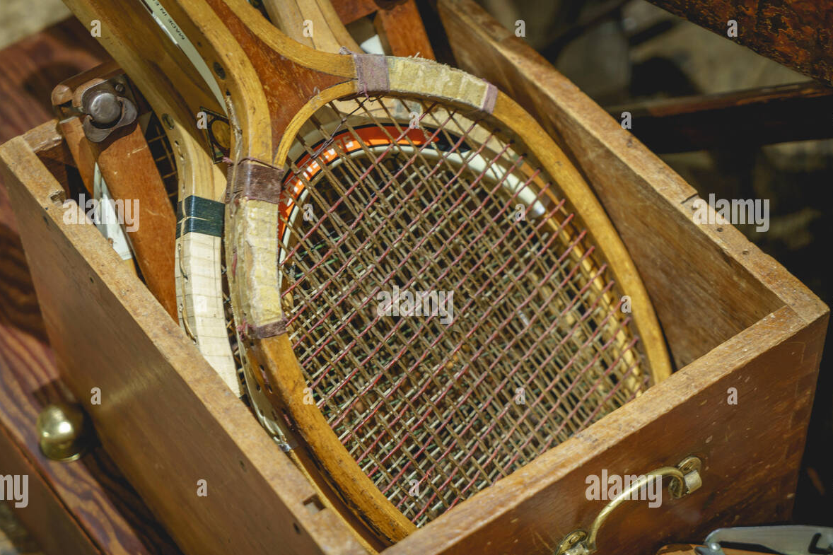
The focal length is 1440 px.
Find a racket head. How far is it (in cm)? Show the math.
Pixel: (489, 285)
Opposite edges: (365, 57), (493, 480)
Apparent span = √((493 - 365)² + (480 - 57)²) = 442 px
True span ≈ 24.8 cm
Distance = focal length · true span / apparent span = 1440 · 24.8 / 442 = 80.8 cm
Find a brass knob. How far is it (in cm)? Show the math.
Pixel: (61, 431)
Opposite edges: (59, 404), (64, 462)
Apparent span = √((64 - 59)² + (462 - 404)²) = 58 px
True span ≈ 3.6 cm
Distance = focal length · true span / apparent span = 1440 · 3.6 / 58 = 89.4 cm
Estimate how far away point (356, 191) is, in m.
0.800
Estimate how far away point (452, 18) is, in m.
0.900
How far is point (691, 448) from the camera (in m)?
0.746
